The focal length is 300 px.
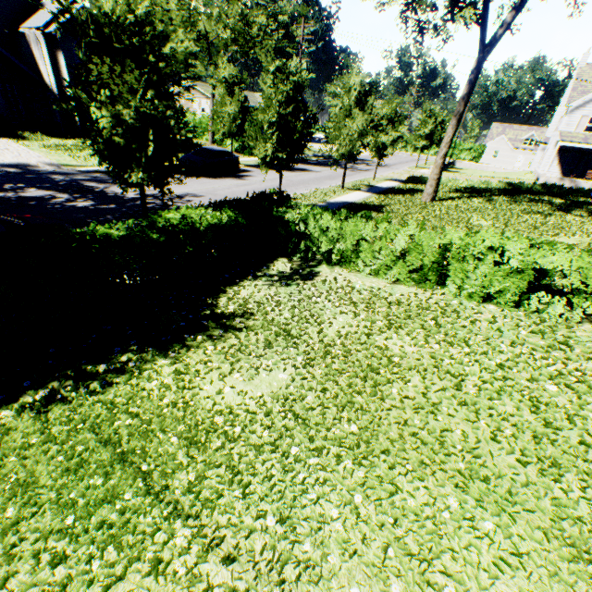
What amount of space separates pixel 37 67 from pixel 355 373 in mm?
35783

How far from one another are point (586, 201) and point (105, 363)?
2763cm

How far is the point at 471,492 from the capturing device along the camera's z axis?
123 inches

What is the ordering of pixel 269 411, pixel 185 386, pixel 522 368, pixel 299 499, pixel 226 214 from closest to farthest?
pixel 299 499
pixel 269 411
pixel 185 386
pixel 522 368
pixel 226 214

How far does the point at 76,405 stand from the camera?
4.29 m

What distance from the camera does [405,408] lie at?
4.23m

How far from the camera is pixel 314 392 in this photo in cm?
448

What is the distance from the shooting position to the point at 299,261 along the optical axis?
31.3ft

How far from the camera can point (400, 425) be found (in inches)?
157

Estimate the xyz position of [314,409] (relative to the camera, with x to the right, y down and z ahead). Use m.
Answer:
(0.27, 1.62, 4.23)

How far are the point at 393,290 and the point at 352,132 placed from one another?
49.3 feet

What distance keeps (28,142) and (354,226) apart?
87.9 feet

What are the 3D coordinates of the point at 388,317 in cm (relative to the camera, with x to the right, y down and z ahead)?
(205, 48, 652)

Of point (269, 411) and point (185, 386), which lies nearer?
point (269, 411)

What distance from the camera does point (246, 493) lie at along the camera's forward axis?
3182 millimetres

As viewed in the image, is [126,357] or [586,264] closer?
[126,357]

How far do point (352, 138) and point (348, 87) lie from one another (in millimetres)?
2885

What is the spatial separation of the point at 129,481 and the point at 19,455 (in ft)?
5.18

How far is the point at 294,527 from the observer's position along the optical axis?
2896mm

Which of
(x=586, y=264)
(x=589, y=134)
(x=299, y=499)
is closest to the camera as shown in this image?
(x=299, y=499)

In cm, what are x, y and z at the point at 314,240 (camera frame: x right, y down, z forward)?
(60, -182, 980)

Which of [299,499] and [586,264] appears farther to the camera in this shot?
[586,264]

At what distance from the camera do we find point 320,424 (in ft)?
13.1
